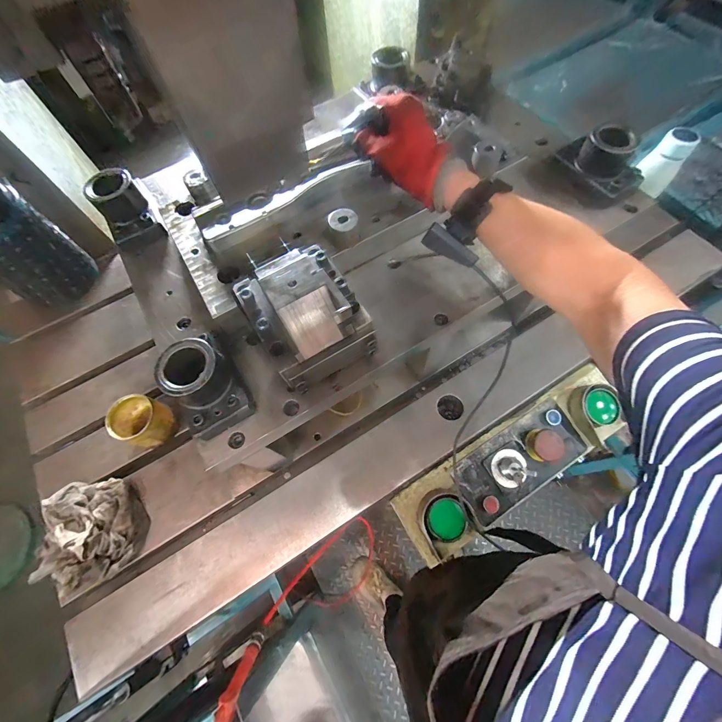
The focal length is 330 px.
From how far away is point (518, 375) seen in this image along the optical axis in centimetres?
72.6

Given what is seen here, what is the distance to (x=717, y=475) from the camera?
0.195 meters

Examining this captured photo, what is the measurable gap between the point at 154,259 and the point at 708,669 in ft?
2.272

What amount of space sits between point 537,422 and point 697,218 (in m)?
1.656

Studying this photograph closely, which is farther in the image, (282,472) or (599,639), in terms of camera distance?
(282,472)

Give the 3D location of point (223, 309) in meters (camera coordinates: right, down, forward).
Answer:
(-0.184, -0.069, 0.444)

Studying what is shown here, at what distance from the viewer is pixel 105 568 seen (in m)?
0.544

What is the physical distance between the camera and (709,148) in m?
1.335

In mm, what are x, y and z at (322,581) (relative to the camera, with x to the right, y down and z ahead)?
(-137, 792, 1195)

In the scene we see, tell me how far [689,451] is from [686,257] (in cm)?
81.6

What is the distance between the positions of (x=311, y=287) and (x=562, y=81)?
236.8 cm

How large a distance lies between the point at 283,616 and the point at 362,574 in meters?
0.366

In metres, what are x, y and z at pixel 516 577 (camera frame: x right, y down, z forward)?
(0.135, 0.188, 0.288)

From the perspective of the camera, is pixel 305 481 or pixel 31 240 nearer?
pixel 31 240

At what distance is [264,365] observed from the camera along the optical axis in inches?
18.56

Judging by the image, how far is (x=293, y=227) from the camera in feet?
1.588

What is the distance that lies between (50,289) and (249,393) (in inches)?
9.92

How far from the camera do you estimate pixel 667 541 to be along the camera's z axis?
0.676ft

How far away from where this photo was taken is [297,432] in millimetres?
604

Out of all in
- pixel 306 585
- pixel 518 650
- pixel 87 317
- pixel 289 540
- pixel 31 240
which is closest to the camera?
pixel 31 240

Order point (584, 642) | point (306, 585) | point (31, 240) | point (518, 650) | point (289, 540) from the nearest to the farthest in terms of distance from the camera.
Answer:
1. point (31, 240)
2. point (584, 642)
3. point (518, 650)
4. point (289, 540)
5. point (306, 585)

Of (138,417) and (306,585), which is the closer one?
(138,417)

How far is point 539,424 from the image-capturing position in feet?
2.118
